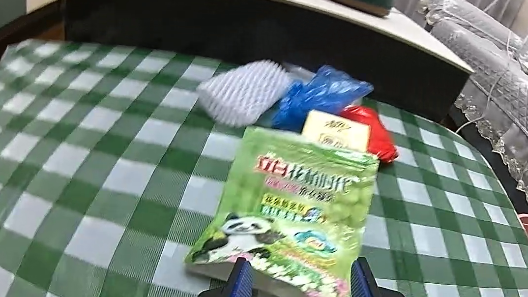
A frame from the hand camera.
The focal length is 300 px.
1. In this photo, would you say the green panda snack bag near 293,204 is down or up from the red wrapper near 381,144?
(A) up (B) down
B
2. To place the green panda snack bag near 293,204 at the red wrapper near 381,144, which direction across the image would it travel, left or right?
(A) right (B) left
A
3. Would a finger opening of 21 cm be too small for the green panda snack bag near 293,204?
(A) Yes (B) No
B
